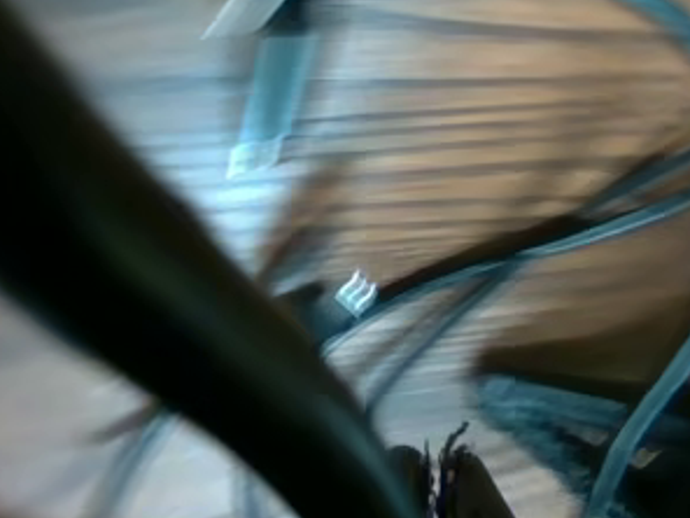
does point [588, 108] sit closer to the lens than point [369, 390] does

Yes.

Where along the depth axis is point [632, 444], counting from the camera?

198 mm.

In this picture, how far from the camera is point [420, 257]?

174 mm.

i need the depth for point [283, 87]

138 mm.

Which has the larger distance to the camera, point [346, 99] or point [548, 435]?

Point [548, 435].

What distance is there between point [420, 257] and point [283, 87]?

55 mm.

